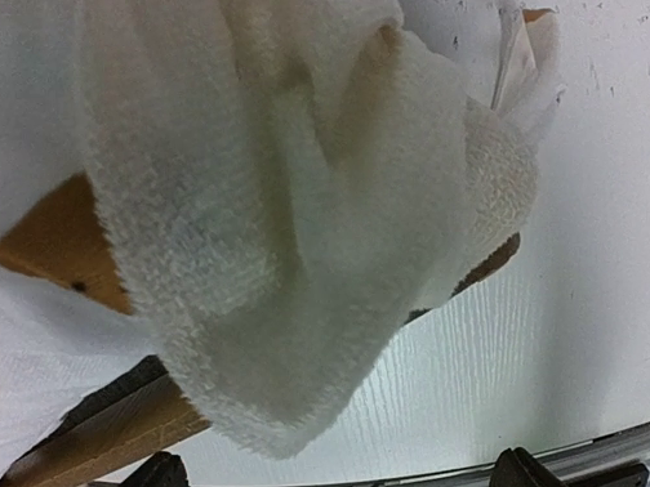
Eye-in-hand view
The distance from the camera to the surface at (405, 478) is 10.9 in.
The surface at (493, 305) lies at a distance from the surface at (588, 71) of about 5.7 in.
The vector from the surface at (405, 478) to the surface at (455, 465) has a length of 1.4 in.
